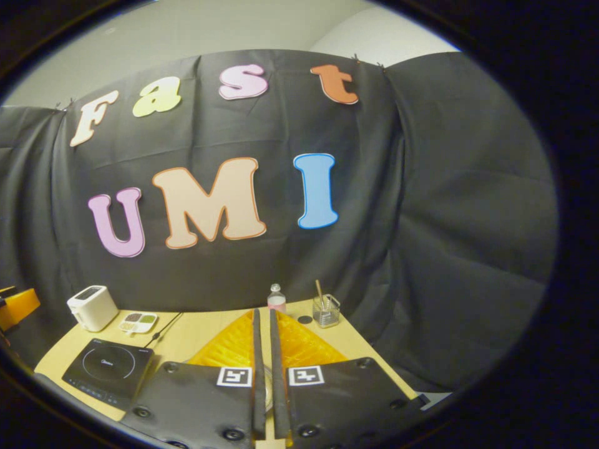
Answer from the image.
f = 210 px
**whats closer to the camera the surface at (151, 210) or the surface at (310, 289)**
the surface at (151, 210)

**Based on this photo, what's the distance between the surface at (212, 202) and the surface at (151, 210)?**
~24 cm

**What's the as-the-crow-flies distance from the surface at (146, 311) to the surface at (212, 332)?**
~36 cm

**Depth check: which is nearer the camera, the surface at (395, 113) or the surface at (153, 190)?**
the surface at (153, 190)

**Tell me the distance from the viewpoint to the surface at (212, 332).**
~57 cm

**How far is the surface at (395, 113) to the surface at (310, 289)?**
~105 cm

